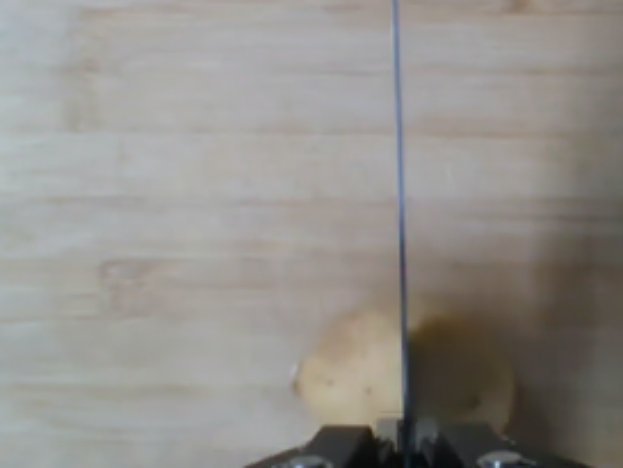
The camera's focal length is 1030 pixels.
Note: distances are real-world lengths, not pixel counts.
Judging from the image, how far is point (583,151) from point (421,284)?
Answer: Roughly 6.6 centimeters.
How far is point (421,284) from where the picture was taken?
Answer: 32.5 centimeters.
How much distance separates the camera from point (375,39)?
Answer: It's 32.4 centimeters away.
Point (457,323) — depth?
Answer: Somewhere near 32.2 centimeters.
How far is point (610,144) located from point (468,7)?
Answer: About 6.2 centimeters, straight-line.
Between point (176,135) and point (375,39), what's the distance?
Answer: About 7.0 centimeters apart.
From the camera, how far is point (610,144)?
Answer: Close to 31.5 centimeters.
